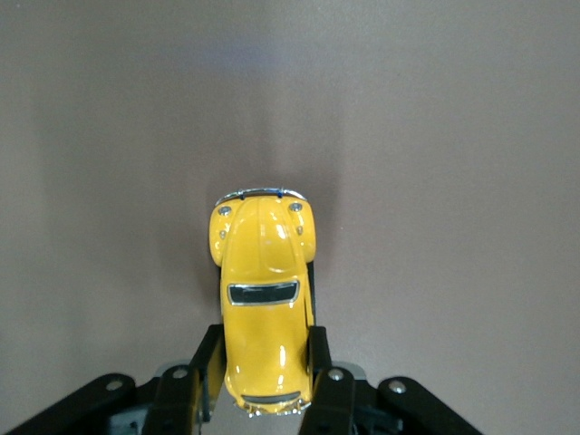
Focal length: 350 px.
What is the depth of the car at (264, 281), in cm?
15.0
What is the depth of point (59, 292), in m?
0.169
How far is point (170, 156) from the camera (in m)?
0.162
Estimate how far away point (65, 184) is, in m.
0.161
